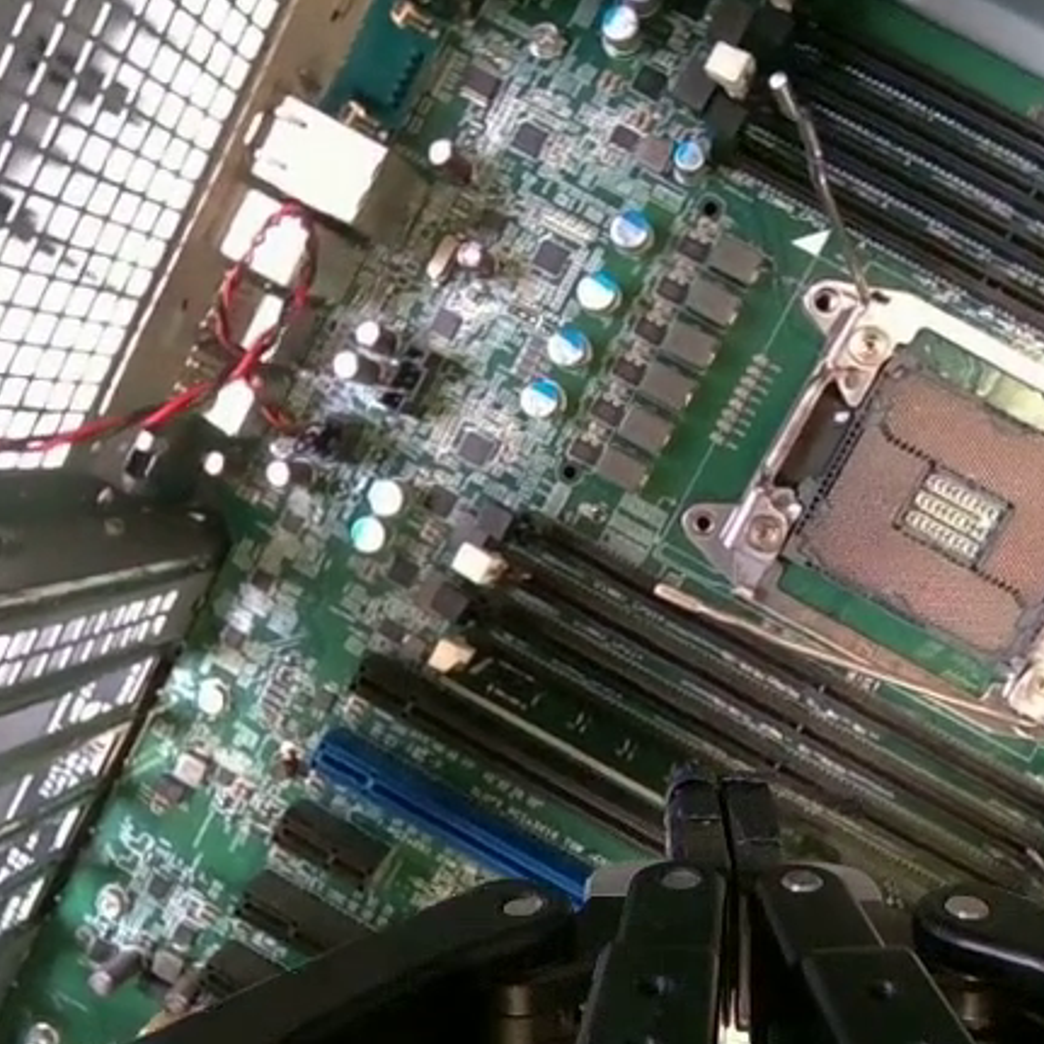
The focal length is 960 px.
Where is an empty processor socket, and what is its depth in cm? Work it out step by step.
Location: (953, 509)
Edges: (903, 617), (1008, 417)
Size in pixels = sqrt((1008 - 903)^2 + (617 - 417)^2) = 226 px
Actual size ≈ 4.9 cm
Distance from the camera = focal length * actual size / size in pixels = 960 * 4.9 / 226 = 20.8 cm
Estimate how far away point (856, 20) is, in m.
0.203
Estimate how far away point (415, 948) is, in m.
0.091
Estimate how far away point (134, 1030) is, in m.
0.234
